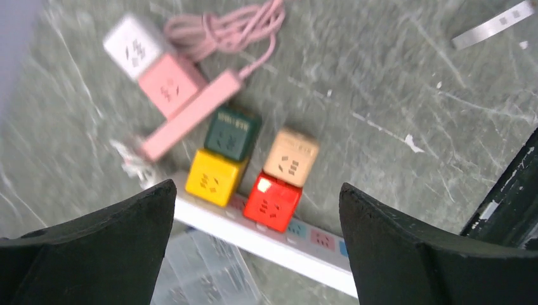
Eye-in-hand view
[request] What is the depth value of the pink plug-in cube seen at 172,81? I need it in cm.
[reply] approx. 33.9 centimeters
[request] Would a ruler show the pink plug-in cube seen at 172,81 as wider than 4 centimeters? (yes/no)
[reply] yes
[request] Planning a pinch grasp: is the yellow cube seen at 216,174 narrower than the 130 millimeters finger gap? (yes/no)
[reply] yes
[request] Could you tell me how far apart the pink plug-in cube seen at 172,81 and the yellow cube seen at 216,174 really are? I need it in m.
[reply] approx. 0.128 meters
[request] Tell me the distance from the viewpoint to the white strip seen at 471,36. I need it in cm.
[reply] approx. 34.3 centimeters
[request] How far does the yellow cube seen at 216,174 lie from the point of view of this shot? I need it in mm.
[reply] approx. 346 millimeters
